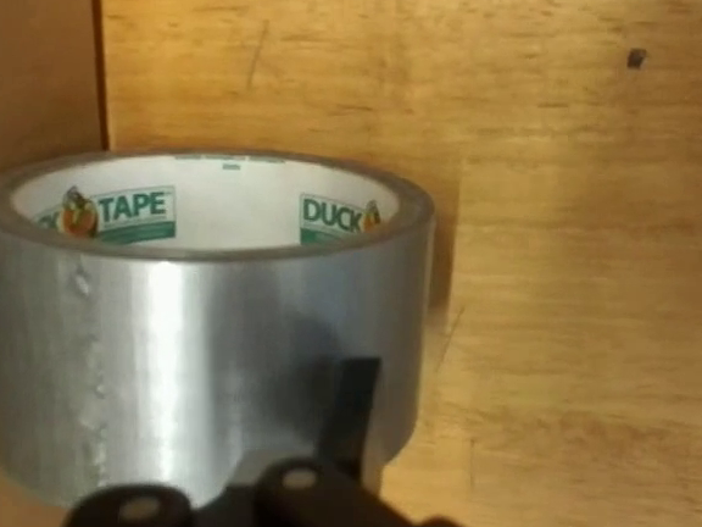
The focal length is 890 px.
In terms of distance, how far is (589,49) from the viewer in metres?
0.200

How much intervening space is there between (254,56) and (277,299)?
90 mm

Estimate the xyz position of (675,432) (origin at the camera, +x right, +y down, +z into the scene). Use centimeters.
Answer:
(8.4, 4.4, 22.2)

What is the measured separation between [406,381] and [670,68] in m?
0.093

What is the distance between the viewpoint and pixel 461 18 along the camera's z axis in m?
0.206

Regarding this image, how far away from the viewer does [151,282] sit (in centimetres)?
15.2

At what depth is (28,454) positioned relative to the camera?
173mm

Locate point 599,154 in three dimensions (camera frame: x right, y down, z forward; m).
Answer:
(0.059, -0.026, 0.207)

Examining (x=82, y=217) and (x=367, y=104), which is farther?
(x=367, y=104)

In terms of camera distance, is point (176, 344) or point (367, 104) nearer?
point (176, 344)

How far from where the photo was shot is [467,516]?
0.248m

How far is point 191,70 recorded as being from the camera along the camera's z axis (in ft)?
0.756

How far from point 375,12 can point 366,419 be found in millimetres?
114

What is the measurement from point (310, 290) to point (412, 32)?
8.3 cm

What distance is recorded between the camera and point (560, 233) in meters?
0.215

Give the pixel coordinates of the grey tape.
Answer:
(160, 359)

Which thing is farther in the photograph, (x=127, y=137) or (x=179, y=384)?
(x=127, y=137)

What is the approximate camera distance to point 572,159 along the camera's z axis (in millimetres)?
209
